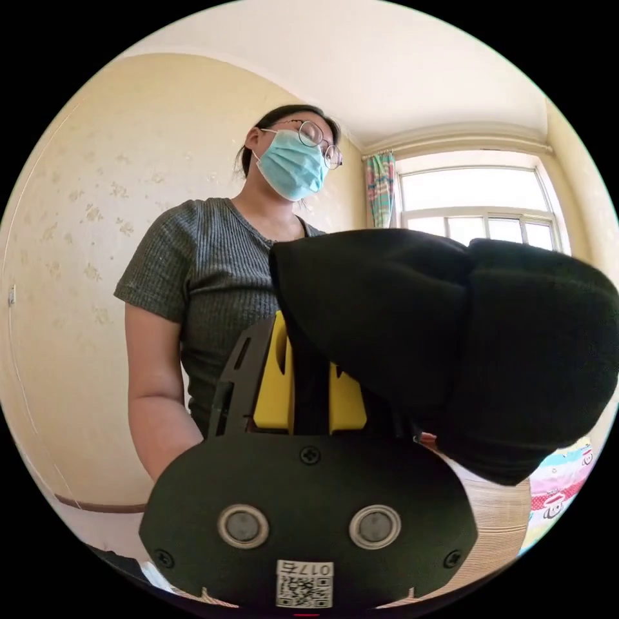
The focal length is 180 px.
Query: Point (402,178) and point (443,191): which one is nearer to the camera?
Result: It looks like point (443,191) is nearer.
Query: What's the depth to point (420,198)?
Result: Around 1.54 m.
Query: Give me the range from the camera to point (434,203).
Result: 1.44 m, roughly.
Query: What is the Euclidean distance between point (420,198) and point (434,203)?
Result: I get 0.18 m.
